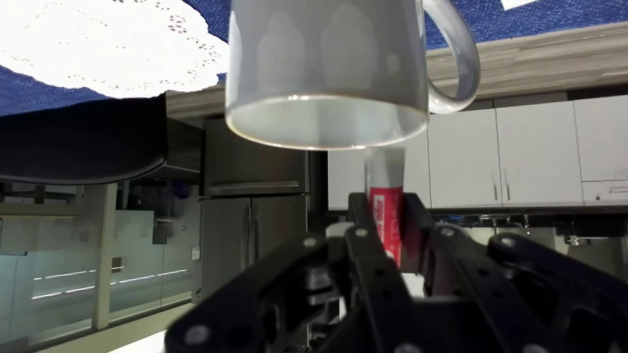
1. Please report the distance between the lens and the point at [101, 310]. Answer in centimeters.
438.2 centimeters
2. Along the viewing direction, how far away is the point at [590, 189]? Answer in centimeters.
247.3 centimeters
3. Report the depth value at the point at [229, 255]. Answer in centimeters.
298.9 centimeters
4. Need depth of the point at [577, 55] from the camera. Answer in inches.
79.1 inches
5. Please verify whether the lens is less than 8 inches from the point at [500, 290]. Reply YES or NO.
YES
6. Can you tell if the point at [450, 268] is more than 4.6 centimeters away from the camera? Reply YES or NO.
YES
